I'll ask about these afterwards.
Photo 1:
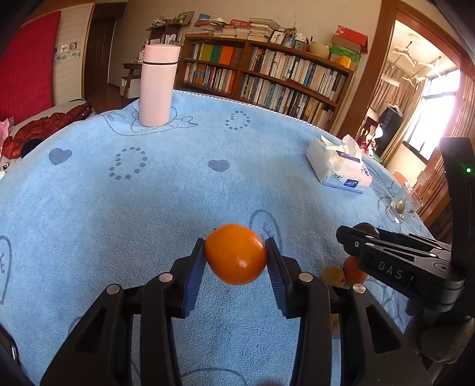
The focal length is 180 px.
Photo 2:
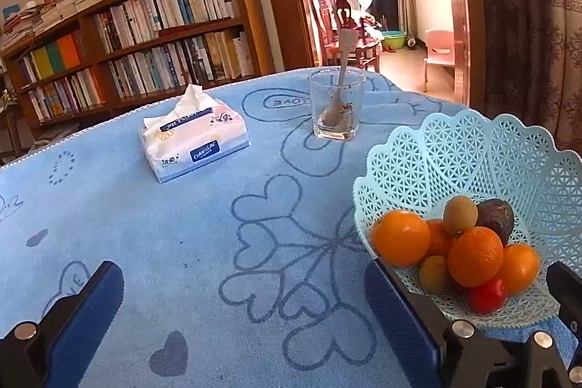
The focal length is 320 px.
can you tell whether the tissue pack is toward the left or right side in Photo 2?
left

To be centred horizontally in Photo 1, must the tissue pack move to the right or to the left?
left

